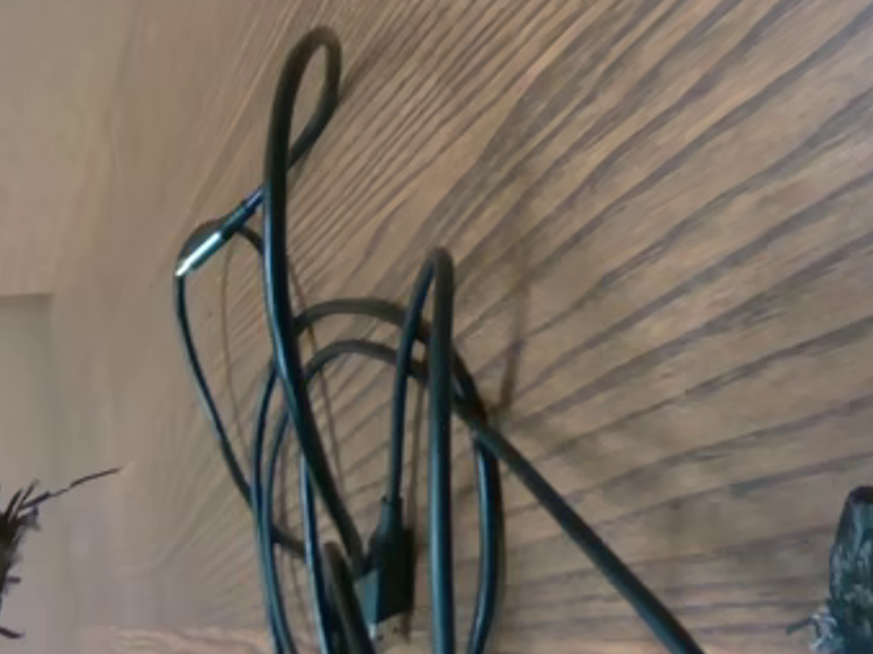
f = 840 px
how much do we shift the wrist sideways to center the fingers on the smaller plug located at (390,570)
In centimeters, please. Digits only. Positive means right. -1.3
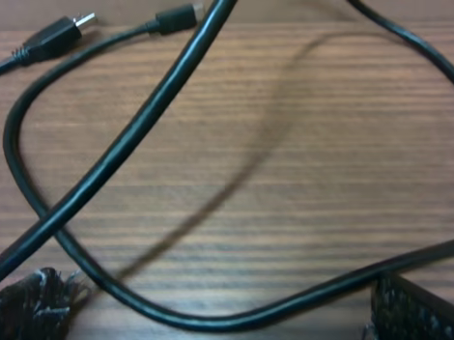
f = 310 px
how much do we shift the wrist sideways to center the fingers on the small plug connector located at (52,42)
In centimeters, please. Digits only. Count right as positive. -9.0
